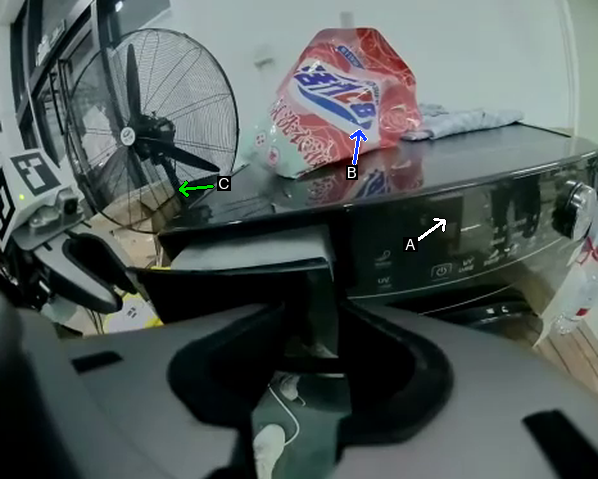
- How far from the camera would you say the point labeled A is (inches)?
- 5 inches
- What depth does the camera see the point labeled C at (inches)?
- 30 inches
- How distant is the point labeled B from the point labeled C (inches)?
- 32 inches
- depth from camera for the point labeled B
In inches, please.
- 8 inches
